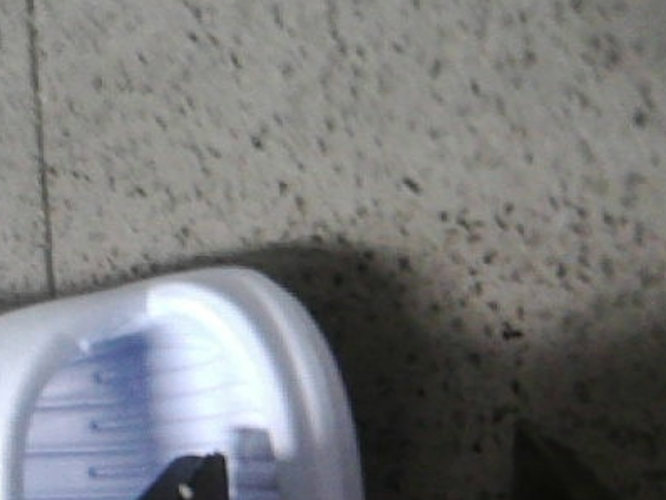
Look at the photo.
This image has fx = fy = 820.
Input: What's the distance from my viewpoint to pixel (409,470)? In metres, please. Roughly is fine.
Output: 0.14
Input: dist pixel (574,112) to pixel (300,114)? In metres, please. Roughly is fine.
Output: 0.05
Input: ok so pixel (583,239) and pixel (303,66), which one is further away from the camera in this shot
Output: pixel (303,66)
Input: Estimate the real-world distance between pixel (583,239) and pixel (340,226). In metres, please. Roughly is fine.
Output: 0.04
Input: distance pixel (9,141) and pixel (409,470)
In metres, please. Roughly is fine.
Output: 0.12
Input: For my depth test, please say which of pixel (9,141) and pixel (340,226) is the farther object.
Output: pixel (9,141)
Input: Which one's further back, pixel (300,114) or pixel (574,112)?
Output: pixel (300,114)
